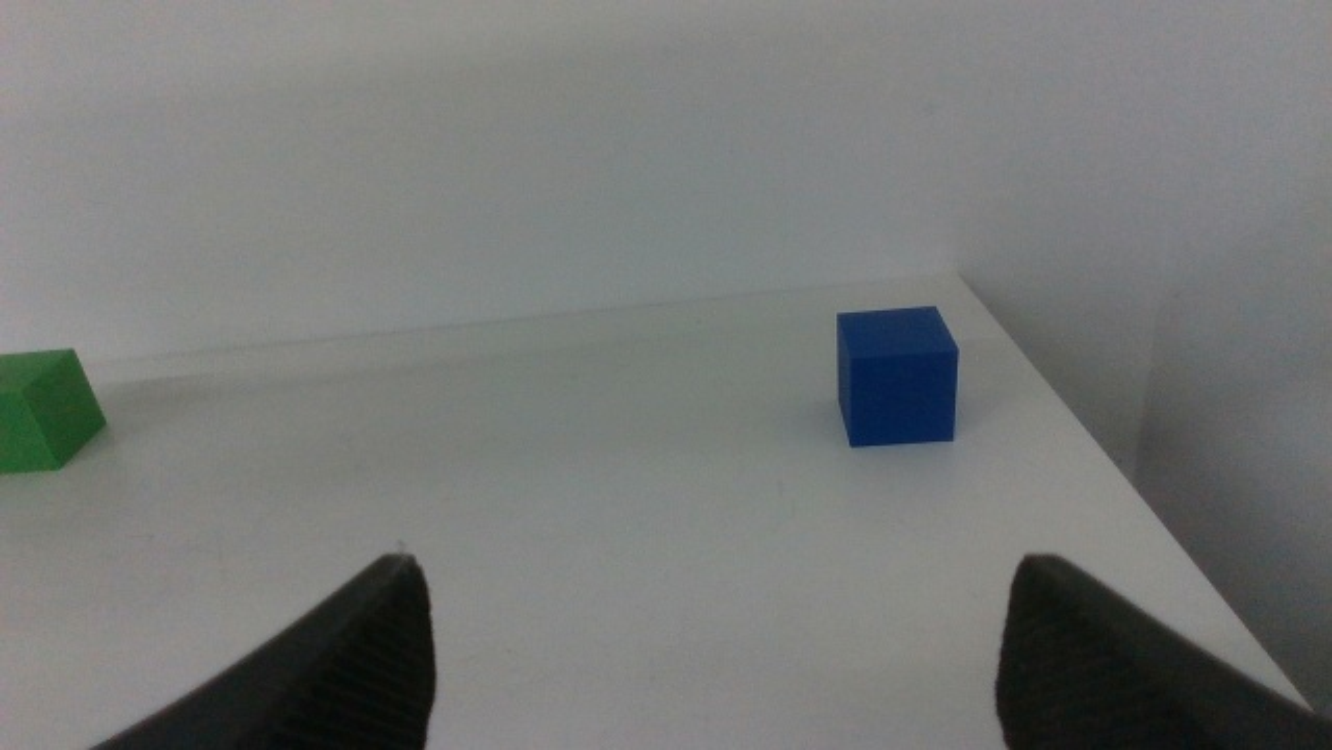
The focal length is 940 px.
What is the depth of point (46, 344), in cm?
64.6
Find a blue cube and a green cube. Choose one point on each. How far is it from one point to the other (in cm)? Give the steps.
Blue cube: at (895, 376), depth ≈ 44.3 cm
Green cube: at (46, 407), depth ≈ 52.5 cm
Gap in the image plane ≈ 45.2 cm
Depth gap = 52.5 − 44.3 = 8.2 cm
Distance = √(gap in the image plane² + depth gap²) = √(45.2² + 8.2²) = 45.9 cm
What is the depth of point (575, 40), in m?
0.564
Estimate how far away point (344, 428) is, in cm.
54.1
